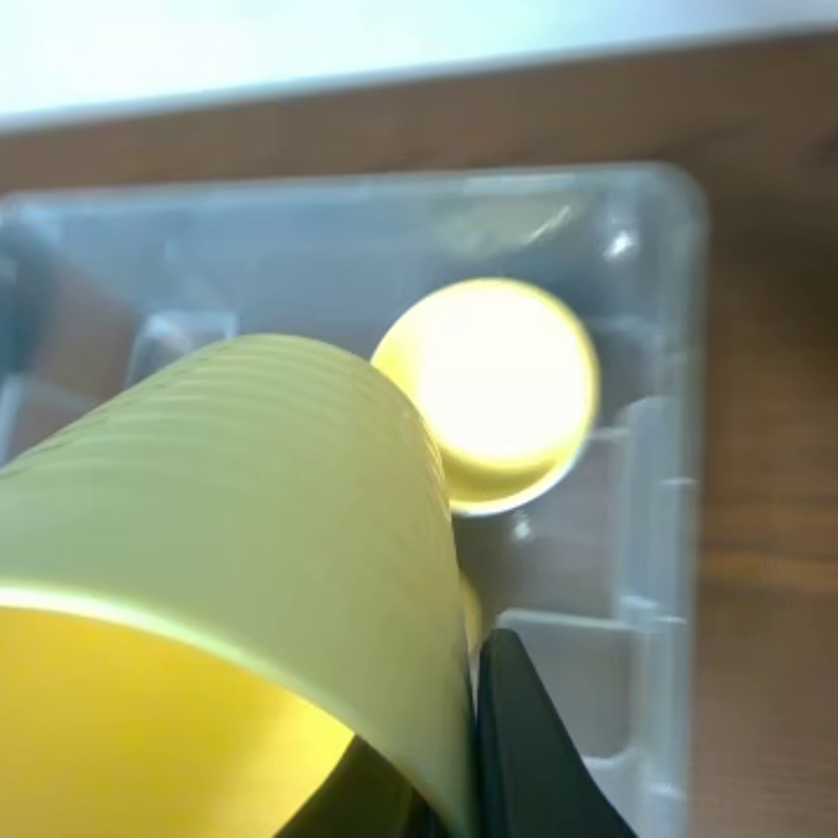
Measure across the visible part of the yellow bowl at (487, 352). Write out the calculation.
Actual span ≈ 11.3 cm
Edge pixels: (448, 288), (553, 482)
Span in pixels = √((553 − 448)² + (482 − 288)²) = 221 px
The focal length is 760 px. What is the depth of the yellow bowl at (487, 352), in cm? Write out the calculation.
Depth = focal length × actual span ÷ span in pixels = 760 × 11.3 ÷ 221 = 38.9 cm
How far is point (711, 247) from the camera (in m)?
0.445
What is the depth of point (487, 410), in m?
0.389
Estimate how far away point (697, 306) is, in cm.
43.7
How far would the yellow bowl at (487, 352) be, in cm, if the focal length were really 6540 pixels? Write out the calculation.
Depth = focal length × actual span ÷ span in pixels = 6540 × 11.3 ÷ 221 = 334.4 cm
